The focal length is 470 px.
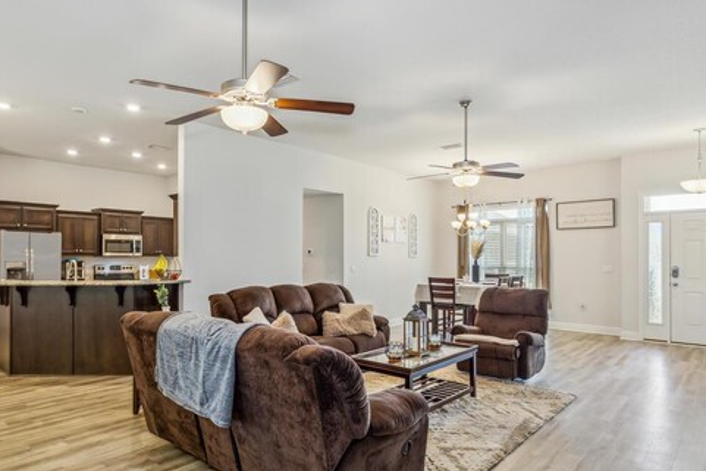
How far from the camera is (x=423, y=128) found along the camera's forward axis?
6.22m

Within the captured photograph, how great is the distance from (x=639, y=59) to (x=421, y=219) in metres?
6.03

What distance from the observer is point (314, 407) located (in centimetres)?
209

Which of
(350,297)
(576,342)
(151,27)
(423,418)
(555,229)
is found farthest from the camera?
(555,229)

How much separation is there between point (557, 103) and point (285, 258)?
12.9 feet

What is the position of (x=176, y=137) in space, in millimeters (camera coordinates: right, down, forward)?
(-2456, -1366, 6433)

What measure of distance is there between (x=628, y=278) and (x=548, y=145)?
2618 mm

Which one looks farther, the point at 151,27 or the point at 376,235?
the point at 376,235

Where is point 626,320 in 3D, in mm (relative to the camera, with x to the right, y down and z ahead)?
(4395, 1389, 8014)

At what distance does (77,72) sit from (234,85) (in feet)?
7.36

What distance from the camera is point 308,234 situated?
852 cm

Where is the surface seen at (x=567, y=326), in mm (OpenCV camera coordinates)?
(3830, 1648, 8813)

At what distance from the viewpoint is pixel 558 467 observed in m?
3.15

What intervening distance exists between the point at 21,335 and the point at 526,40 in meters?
5.87

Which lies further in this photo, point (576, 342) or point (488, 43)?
point (576, 342)

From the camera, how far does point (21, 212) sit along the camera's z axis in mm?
7124

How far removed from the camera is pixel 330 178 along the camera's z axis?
7.72 meters

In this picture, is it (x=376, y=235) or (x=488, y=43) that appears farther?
(x=376, y=235)

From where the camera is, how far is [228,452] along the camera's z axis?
267 centimetres

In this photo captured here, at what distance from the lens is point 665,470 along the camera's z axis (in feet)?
10.3

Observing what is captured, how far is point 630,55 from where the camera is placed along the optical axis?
410 cm

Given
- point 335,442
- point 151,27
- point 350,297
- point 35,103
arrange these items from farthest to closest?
point 350,297 > point 35,103 > point 151,27 > point 335,442

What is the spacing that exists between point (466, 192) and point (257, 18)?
7.48 m
